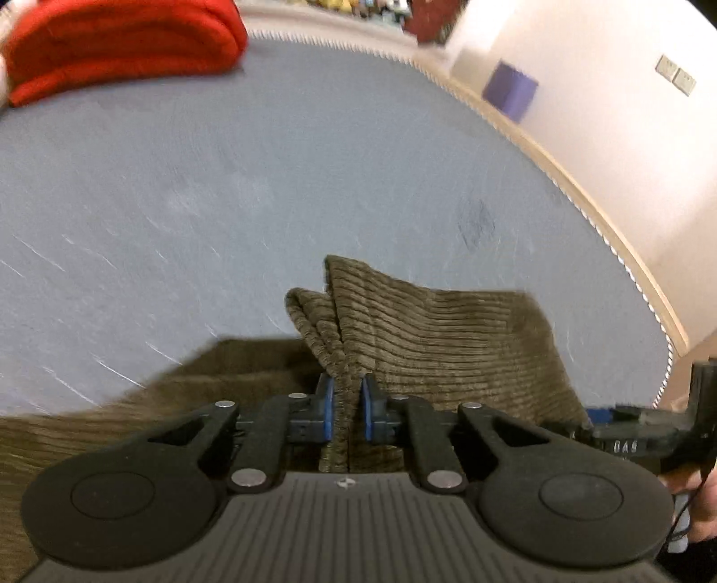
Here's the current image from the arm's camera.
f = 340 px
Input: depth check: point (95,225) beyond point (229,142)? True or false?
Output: false
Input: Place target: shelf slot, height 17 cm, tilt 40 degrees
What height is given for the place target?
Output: 17 cm
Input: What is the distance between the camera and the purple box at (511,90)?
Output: 106.1cm
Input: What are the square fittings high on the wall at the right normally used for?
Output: Wall plates like those are normally used for switching lights or plugging in electrical devices.
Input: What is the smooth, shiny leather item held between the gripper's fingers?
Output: It's not smooth leather; it's ribbed fabric.
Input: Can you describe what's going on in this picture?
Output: A black robotic gripper is pinching a ribbed olive-brown piece of fabric on a grey surface, with a bright red folded item and a pale wall in the background.
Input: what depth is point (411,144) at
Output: 55.8cm
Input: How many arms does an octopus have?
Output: An octopus has eight arms.
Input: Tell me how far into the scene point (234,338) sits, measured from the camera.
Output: 24.1cm
